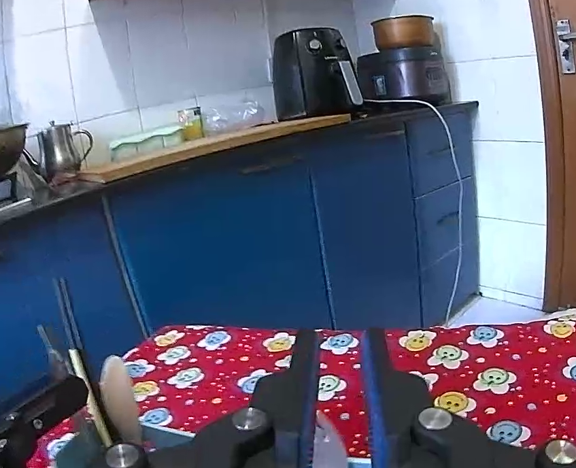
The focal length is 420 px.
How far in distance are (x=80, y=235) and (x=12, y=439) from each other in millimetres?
617

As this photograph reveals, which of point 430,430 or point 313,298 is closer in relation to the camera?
point 430,430

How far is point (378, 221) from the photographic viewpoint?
1.138m

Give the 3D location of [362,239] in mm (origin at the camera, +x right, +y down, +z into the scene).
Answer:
(201, 16, 1110)

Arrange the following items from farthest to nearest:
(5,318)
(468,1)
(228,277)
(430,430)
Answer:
1. (468,1)
2. (228,277)
3. (5,318)
4. (430,430)

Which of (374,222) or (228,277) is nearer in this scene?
(228,277)

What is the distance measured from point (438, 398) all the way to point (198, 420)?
0.223 m

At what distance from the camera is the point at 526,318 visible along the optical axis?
4.474ft

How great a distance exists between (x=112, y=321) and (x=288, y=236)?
0.433 meters

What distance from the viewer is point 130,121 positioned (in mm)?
1173

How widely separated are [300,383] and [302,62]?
1.177 meters

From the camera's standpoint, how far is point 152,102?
3.952 ft

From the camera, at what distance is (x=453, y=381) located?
344 mm

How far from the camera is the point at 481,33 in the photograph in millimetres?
1222

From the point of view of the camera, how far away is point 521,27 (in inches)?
43.24

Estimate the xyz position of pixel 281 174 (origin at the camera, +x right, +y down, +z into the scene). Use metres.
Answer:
(-0.014, -0.131, 0.919)

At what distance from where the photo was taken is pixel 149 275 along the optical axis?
2.516ft

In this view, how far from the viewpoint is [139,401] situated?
40.5cm

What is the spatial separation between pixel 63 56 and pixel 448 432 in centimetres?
129.9

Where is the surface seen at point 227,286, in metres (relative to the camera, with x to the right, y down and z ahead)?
(-0.129, 0.111, 0.874)

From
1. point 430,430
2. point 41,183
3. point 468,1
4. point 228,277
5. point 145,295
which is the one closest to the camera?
point 430,430

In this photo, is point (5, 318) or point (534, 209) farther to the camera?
point (534, 209)

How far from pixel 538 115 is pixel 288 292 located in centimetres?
100.0
